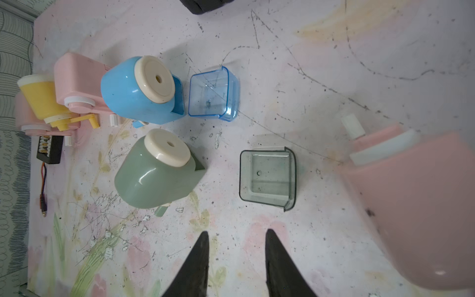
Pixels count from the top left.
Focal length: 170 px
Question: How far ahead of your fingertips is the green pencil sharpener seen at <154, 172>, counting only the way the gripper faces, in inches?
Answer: 2.7

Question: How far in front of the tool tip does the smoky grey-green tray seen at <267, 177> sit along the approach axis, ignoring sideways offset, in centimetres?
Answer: 9.5

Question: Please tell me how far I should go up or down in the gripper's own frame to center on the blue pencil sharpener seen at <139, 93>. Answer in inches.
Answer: up 2.2

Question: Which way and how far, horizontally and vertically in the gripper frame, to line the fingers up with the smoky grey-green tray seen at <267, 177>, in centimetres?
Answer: right 3.6 and down 2.9

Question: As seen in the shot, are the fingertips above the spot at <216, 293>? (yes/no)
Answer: yes

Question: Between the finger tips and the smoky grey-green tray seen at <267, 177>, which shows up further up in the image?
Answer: the smoky grey-green tray seen at <267, 177>

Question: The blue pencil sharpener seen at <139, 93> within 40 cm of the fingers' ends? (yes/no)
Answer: yes

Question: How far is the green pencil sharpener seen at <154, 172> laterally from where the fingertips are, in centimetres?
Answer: left 7.8

